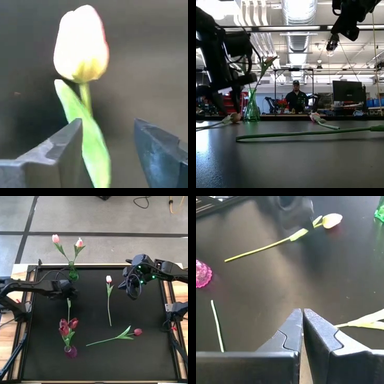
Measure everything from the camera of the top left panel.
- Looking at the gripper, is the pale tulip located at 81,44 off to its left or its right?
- left
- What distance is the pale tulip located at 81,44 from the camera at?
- approx. 4.5 inches
